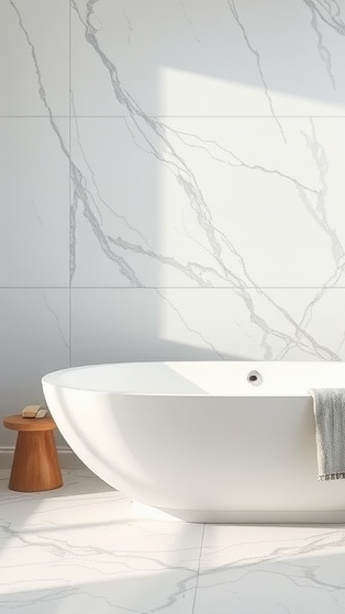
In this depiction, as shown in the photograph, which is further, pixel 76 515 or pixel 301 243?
pixel 301 243

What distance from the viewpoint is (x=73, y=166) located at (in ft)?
15.0

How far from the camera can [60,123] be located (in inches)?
181

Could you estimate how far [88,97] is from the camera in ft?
15.0

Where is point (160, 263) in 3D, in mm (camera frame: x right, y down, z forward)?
(-49, -190, 4573)

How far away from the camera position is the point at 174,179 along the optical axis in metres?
4.56

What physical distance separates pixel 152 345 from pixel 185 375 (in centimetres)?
25

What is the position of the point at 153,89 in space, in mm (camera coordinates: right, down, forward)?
(-82, -933, 4558)

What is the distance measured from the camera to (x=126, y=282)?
4.58m

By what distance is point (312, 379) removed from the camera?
4.35 meters

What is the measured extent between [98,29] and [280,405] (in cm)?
202

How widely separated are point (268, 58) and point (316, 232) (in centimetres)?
77

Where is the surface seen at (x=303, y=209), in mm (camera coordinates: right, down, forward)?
(566, -421, 4540)

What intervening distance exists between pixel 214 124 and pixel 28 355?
4.21ft

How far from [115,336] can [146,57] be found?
1.20 m

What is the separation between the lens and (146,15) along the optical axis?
455cm

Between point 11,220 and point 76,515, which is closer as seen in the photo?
point 76,515

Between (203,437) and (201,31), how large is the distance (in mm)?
1945

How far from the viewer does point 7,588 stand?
298 centimetres

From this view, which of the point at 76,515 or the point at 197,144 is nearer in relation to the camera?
the point at 76,515

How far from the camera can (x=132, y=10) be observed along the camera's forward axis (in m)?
4.55
